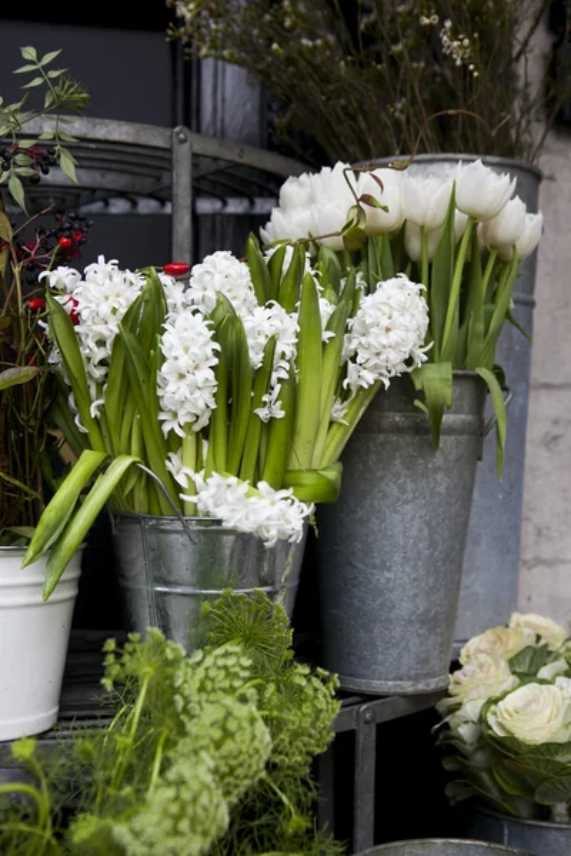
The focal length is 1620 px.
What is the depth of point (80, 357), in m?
1.392
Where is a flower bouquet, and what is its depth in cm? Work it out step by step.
Pixel: (216, 388)
Opposite edges: (70, 448), (424, 303)
Span in pixels = √((424 − 70)² + (448 − 303)²) = 383 px
True span ≈ 33.2 cm
Distance = focal length × true span ÷ span in pixels = 1620 × 33.2 ÷ 383 = 140.4 cm
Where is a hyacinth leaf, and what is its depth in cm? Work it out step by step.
Pixel: (307, 377)
Opposite edges: (303, 468), (310, 274)
Span in pixels = √((310 − 303)² + (468 − 274)²) = 194 px
True span ≈ 17.1 cm
Distance = focal length × true span ÷ span in pixels = 1620 × 17.1 ÷ 194 = 142.8 cm
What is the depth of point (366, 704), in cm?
155.3
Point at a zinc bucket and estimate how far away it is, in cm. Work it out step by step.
Pixel: (398, 541)
Opposite edges: (373, 692), (456, 373)
Span in pixels = √((456 − 373)² + (692 − 373)²) = 330 px
True span ≈ 32.1 cm
Distance = focal length × true span ÷ span in pixels = 1620 × 32.1 ÷ 330 = 157.6 cm
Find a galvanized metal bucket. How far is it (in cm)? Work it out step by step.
Pixel: (496, 497)
Opposite edges: (496, 622), (501, 160)
Span in pixels = √((501 − 496)² + (622 − 160)²) = 462 px
True span ≈ 52.2 cm
Distance = focal length × true span ÷ span in pixels = 1620 × 52.2 ÷ 462 = 183.0 cm
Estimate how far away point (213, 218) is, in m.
2.022
